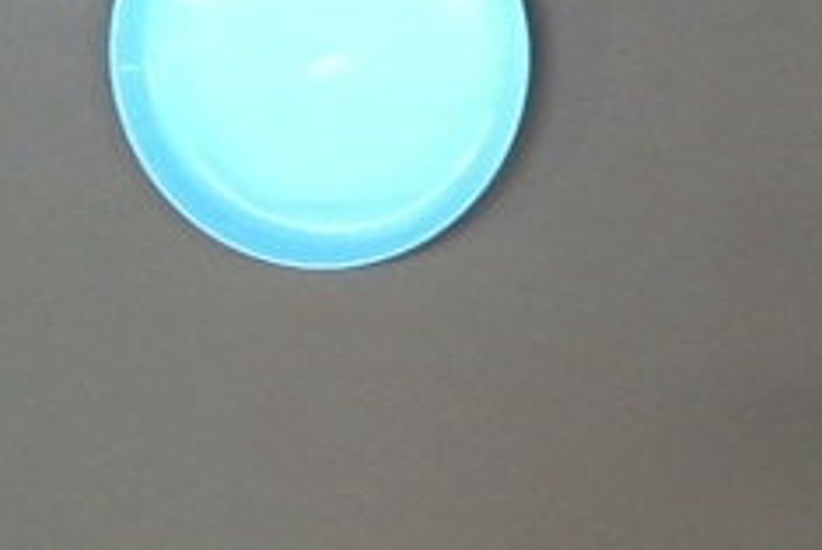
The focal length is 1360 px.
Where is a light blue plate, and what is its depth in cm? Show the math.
Position in the image: (327, 54)
Opposite edges: (110, 54), (533, 54)
Size in the image = 533 − 110 = 423 px
Real size ≈ 18.7 cm
Distance = focal length × real size ÷ size in the image = 1360 × 18.7 ÷ 423 = 60.1 cm
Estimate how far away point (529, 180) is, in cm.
60.5
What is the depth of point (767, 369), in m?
0.606
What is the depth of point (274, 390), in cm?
63.1
